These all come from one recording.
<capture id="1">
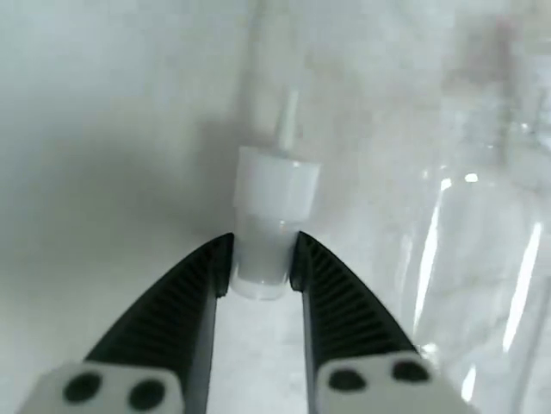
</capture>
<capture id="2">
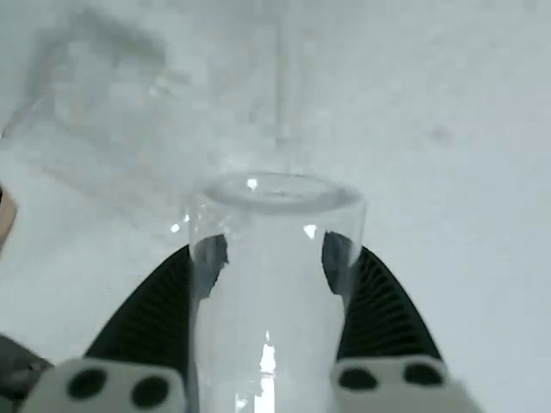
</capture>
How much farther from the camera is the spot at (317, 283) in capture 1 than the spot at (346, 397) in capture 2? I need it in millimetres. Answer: 39mm
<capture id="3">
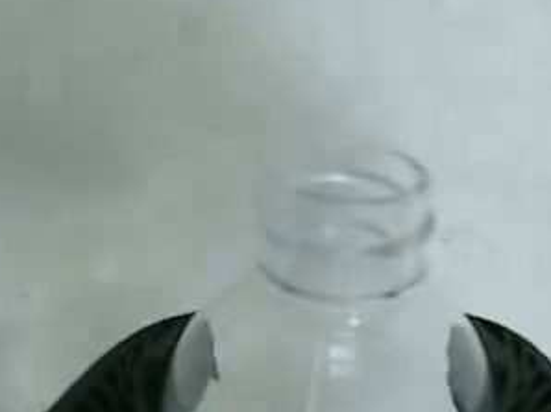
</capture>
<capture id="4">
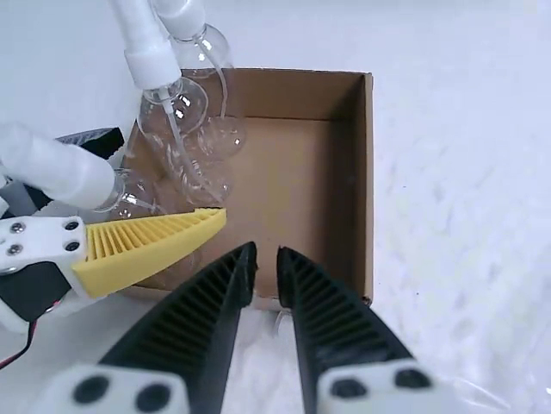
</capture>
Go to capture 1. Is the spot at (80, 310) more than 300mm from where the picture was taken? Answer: Nope
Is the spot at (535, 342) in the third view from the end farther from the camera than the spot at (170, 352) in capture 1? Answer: Yep
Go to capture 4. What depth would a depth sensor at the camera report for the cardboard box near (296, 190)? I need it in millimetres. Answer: ~296mm
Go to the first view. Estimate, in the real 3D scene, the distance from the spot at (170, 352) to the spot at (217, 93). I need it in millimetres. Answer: ~89mm
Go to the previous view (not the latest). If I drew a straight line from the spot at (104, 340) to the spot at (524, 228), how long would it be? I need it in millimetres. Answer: ~83mm
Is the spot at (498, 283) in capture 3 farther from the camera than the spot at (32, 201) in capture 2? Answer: Nope
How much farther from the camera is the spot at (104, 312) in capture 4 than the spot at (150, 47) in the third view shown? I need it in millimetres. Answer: 111mm
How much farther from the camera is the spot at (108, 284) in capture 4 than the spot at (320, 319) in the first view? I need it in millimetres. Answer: 64mm
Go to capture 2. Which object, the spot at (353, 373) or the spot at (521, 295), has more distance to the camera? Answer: The spot at (521, 295)
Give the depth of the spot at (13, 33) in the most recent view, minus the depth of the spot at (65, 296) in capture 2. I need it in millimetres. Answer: 150mm
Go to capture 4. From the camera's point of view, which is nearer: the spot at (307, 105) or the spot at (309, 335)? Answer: The spot at (309, 335)
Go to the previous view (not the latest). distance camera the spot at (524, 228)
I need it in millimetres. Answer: ~146mm
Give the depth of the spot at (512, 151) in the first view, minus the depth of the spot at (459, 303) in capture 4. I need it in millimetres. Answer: -99mm
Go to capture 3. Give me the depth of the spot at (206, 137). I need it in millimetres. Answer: ~149mm
